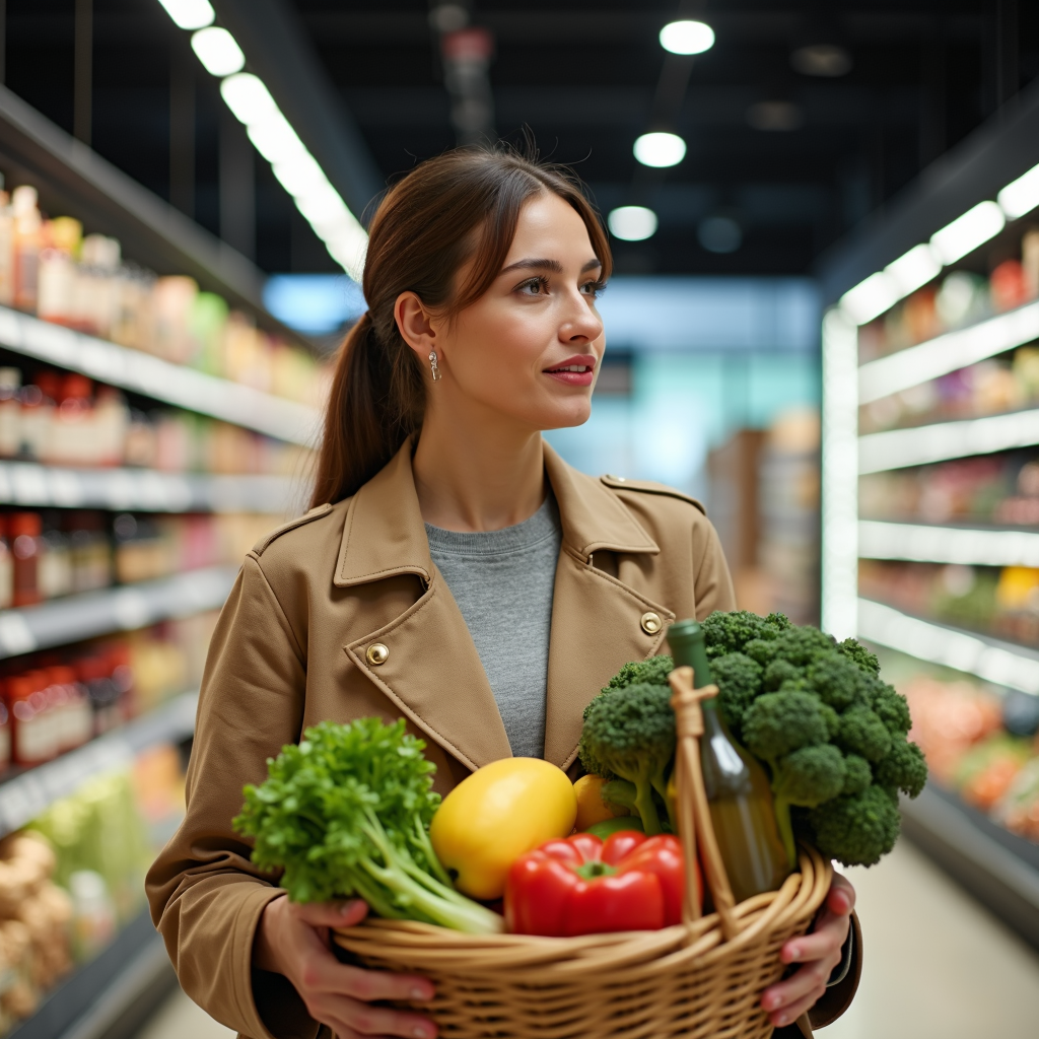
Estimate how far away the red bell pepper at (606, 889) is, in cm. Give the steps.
Opposite edges: (505, 889), (685, 877)
Actual size ~ 17.8 cm
Size in pixels = sqrt((685 - 505)**2 + (889 - 877)**2) = 180 px
Focal length ~ 1060 px
Depth = focal length * actual size / size in pixels = 1060 * 17.8 / 180 = 104.8 cm
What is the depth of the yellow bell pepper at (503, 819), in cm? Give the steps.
Opposite edges: (446, 868), (558, 767)
Actual size ~ 16.5 cm
Size in pixels = sqrt((558 - 446)**2 + (868 - 767)**2) = 151 px
Depth = focal length * actual size / size in pixels = 1060 * 16.5 / 151 = 115.8 cm
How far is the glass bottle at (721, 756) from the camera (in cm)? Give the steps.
Opposite edges: (695, 621), (762, 892)
Actual size ~ 29.2 cm
Size in pixels = sqrt((762 - 695)**2 + (892 - 621)**2) = 279 px
Depth = focal length * actual size / size in pixels = 1060 * 29.2 / 279 = 110.9 cm
